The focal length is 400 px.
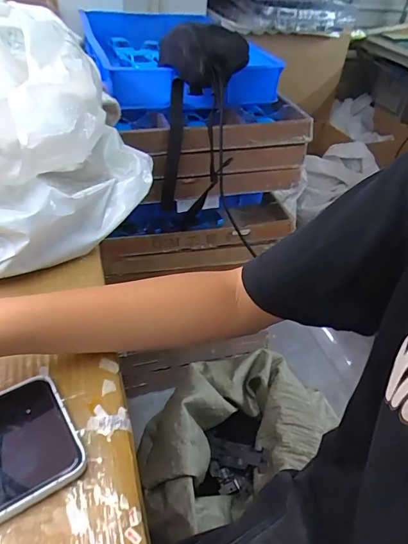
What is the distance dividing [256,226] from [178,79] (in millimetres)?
350

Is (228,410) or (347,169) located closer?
(228,410)

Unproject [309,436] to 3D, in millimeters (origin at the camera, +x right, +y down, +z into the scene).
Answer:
(200, 312, 755)

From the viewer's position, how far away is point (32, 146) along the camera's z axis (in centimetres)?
33.4

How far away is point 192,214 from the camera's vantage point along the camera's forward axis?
2.916 feet

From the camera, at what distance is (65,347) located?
28.3cm

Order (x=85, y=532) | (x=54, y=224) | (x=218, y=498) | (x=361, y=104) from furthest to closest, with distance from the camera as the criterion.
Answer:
(x=361, y=104), (x=218, y=498), (x=54, y=224), (x=85, y=532)

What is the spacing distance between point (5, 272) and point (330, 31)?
1730 millimetres

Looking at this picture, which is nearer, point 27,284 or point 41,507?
point 41,507

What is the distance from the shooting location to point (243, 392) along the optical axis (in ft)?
2.816

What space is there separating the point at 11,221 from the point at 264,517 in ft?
1.233

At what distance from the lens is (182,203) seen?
2.846ft

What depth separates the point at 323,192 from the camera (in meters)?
1.707

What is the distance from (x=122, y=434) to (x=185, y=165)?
1.983ft

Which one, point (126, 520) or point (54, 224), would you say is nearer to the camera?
point (126, 520)

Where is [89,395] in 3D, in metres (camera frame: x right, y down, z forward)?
(-0.083, 0.090, 0.290)

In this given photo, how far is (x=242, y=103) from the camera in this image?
80.8cm

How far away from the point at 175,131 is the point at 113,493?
2.066 ft

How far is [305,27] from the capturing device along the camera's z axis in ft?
5.052

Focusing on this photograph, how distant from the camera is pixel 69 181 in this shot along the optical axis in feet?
1.526

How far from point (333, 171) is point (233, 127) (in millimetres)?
1127

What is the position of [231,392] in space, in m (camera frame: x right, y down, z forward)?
(0.059, 0.255, 0.844)

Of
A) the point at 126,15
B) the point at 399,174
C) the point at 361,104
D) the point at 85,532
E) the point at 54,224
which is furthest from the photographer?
the point at 361,104
